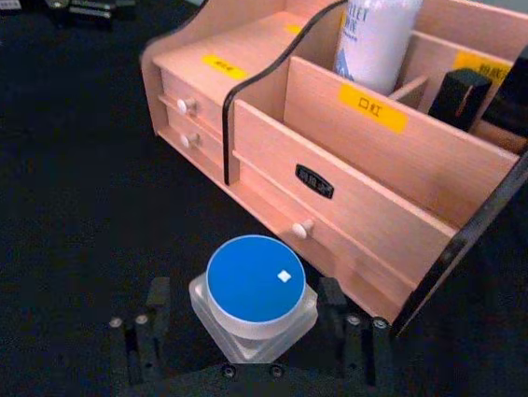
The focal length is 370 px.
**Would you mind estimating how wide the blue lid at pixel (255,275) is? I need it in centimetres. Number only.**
5.3

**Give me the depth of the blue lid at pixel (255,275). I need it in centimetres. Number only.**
19.9

